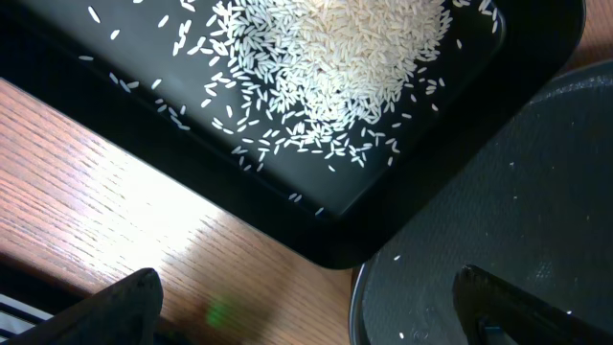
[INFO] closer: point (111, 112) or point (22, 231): Point (111, 112)
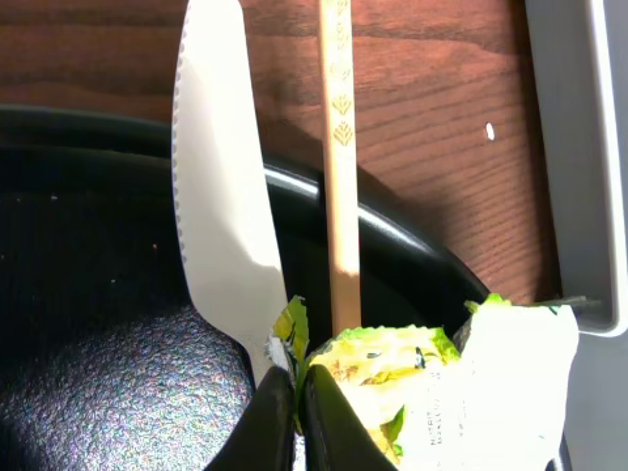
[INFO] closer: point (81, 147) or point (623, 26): Point (81, 147)
